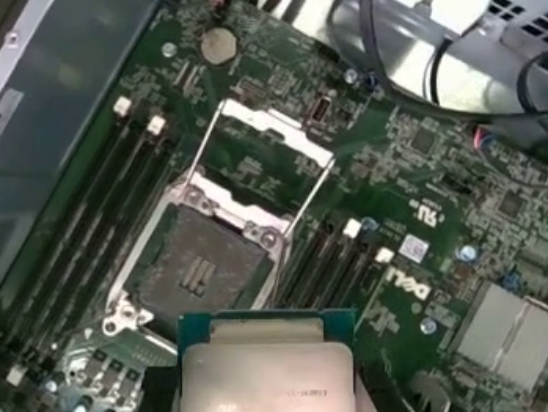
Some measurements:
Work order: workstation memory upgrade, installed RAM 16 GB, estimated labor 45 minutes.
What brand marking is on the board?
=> White "DELL" lettering
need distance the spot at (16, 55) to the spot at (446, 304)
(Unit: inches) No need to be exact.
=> 10 inches
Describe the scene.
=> A green circuit board sits inside a metal computer case, with a processor socket, dark memory slots and a round coin-cell battery. A processor with a metal lid is held in the foreground at the bottom of the view. Dark cables run across the upper right.
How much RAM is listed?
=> The work order lists 16 GB of RAM.
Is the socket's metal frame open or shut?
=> The socket's metal frame is open, swung up away from the socket.
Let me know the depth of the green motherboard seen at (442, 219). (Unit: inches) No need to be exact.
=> 14 inches
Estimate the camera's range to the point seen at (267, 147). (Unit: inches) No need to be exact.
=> 13 inches
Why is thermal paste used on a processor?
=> It fills tiny gaps so heat passes more easily from the processor to its cooler.
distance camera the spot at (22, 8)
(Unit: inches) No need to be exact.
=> 7 inches
